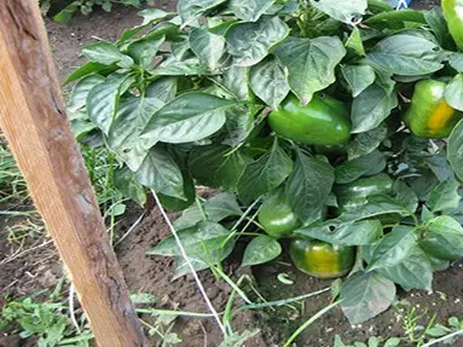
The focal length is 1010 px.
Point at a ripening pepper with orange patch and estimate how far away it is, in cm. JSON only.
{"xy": [430, 110], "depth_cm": 123.6}
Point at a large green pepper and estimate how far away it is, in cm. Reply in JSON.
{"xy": [312, 121], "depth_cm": 120.2}
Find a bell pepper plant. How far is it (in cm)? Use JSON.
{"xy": [330, 123], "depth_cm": 121.3}
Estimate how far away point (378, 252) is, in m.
1.23
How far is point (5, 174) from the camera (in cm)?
156.9
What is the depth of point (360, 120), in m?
1.21
